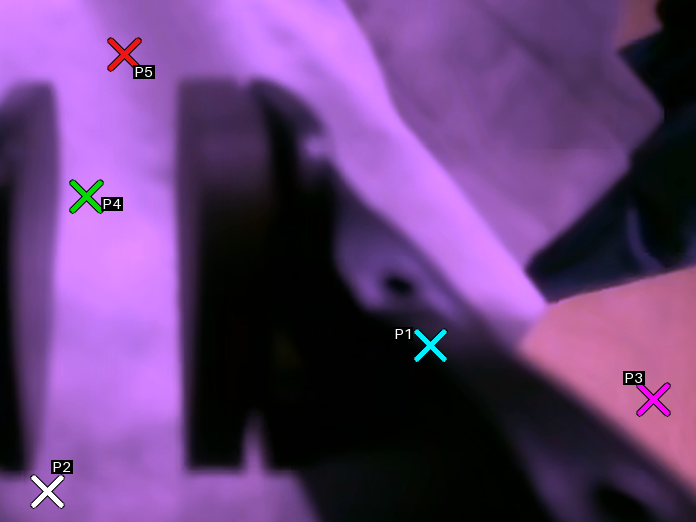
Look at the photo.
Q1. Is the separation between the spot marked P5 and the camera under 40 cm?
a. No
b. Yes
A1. b

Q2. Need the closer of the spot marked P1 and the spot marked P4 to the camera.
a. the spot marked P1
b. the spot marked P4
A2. a

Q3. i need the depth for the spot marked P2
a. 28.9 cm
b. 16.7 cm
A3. b

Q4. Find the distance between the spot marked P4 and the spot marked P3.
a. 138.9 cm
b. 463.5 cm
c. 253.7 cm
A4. a

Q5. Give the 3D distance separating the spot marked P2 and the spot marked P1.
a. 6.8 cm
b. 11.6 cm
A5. b

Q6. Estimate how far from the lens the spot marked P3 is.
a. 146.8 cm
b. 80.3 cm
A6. a

